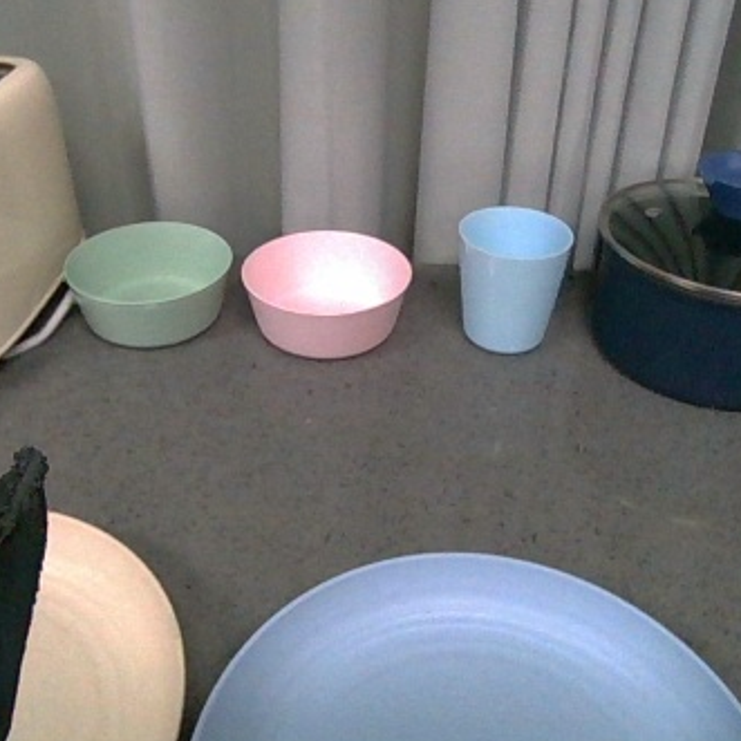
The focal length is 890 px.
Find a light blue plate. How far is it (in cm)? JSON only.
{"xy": [480, 697], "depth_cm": 38.4}
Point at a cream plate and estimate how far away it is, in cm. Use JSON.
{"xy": [99, 643], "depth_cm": 39.6}
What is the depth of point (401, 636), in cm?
40.5
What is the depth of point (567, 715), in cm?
37.7
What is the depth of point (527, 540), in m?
0.472
